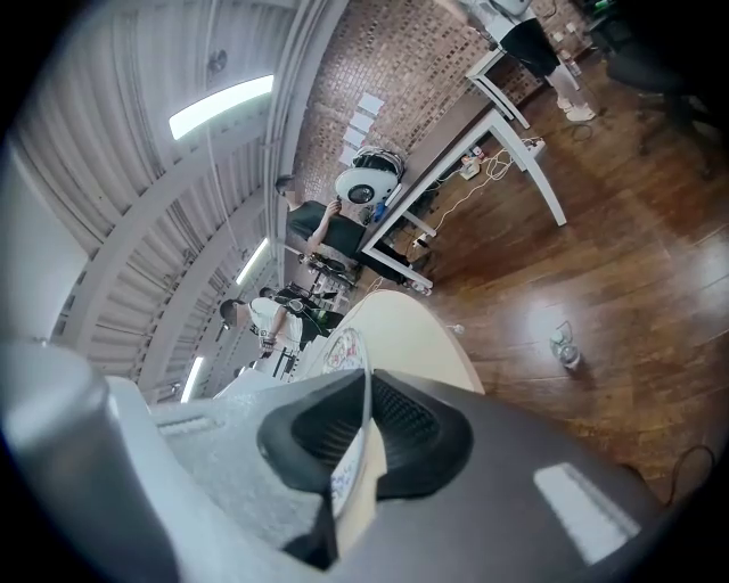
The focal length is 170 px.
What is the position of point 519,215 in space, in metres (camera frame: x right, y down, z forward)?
(0.980, -0.472, 0.858)

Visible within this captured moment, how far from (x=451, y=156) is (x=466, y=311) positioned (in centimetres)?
87.2

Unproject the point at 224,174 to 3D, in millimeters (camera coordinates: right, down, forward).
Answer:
(-2080, -1647, 1794)

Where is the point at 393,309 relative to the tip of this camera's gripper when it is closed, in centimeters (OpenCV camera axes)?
(6.4, -0.6, 28.2)

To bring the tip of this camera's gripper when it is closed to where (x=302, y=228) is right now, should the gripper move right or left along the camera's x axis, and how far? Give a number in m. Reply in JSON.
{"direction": "left", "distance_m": 0.536}

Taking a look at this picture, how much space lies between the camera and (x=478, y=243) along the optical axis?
113.7 centimetres

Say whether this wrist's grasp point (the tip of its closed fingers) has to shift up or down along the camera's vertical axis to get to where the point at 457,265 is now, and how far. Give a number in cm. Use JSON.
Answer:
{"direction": "up", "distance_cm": 23.0}

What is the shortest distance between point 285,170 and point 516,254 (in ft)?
11.75

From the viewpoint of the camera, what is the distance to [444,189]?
193.2 centimetres

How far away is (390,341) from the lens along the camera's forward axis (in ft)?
1.11

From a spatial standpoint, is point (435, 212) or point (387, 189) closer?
point (387, 189)

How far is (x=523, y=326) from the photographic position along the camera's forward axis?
0.65 m

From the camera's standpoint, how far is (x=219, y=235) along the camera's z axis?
90.54 inches

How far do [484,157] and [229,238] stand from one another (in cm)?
373.5

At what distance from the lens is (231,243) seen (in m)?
2.41

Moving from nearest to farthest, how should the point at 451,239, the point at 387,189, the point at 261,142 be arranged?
the point at 387,189 < the point at 451,239 < the point at 261,142

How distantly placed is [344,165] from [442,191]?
1.57 m

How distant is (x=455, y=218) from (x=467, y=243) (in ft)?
1.42

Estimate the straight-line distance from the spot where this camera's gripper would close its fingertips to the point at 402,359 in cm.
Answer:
19.1

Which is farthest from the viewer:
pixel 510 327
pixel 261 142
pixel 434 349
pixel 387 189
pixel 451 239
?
pixel 261 142

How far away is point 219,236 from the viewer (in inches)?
90.53

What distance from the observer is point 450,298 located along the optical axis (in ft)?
3.92

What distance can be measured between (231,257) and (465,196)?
4313 millimetres

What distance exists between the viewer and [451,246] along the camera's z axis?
1.42 meters

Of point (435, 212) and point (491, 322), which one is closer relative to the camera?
point (491, 322)

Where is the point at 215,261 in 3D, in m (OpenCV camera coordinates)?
(-2.419, -0.429, 2.193)

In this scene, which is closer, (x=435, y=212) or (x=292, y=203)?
(x=292, y=203)
